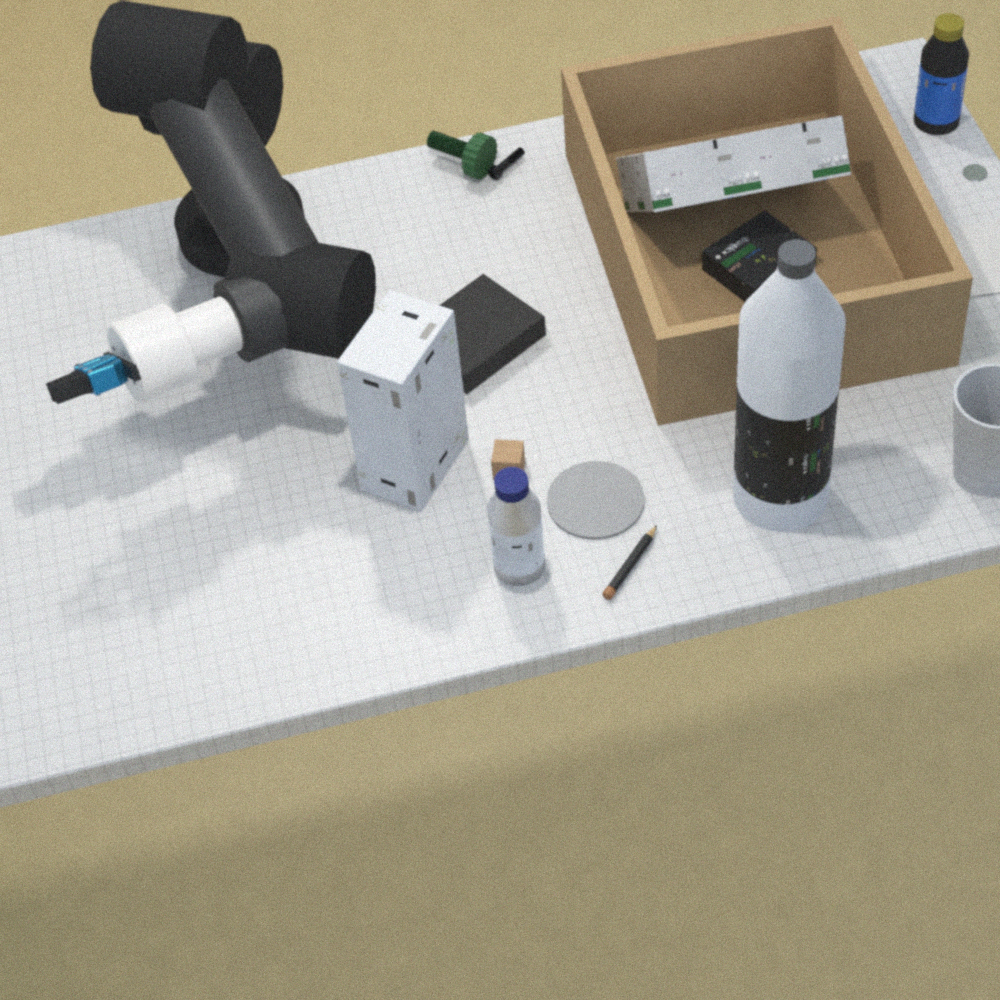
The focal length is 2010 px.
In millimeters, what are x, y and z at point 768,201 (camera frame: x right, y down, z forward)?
(281, -312, 2101)

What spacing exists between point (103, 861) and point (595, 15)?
70.77 inches

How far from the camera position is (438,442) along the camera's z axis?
1.856 meters

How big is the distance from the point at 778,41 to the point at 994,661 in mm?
972

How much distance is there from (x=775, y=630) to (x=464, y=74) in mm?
1278

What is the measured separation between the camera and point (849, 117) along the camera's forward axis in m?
2.095

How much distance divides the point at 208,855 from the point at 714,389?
1.042 m

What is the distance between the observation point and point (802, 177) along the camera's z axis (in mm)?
1951

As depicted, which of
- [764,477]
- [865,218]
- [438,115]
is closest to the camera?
[764,477]

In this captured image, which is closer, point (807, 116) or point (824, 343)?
point (824, 343)

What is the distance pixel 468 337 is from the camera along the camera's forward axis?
1972 mm

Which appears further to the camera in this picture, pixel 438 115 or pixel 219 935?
pixel 438 115

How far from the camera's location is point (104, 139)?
3452 millimetres

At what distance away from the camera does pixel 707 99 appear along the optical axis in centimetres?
213.4

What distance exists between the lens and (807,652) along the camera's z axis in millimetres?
2696

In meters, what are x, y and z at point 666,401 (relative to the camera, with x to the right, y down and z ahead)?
(0.157, -0.093, 1.896)

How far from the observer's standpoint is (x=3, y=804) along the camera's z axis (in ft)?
5.688

